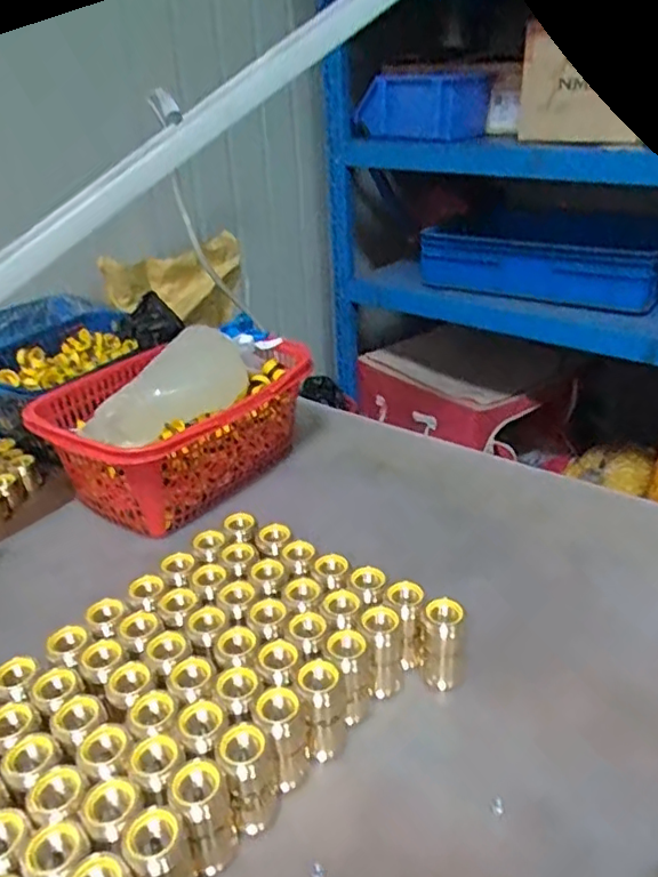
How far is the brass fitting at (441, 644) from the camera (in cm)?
47.7
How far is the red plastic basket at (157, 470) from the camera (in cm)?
74.1
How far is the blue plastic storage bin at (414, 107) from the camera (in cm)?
137.6
